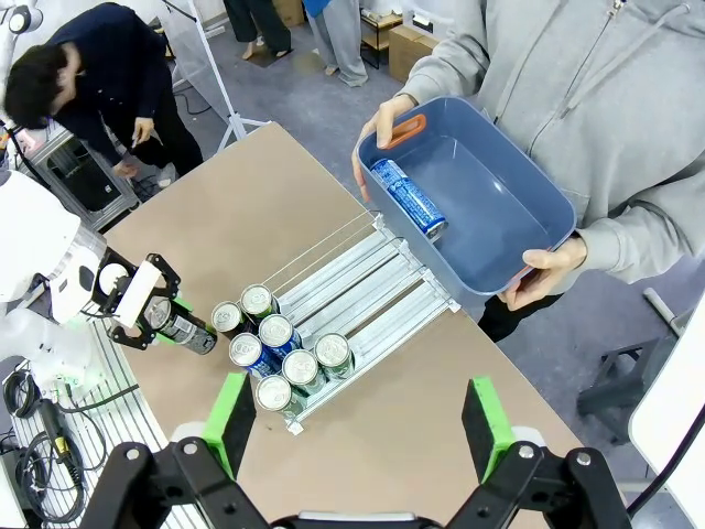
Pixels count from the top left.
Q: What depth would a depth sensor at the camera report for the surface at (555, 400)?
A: approx. 4.8 feet
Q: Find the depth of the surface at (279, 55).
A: approx. 8.1 feet
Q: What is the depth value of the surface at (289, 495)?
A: approx. 2.0 feet
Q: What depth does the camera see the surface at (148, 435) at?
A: approx. 2.5 feet
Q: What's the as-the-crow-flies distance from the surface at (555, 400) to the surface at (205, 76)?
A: approx. 7.6 feet
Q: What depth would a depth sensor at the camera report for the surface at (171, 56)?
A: approx. 8.3 feet
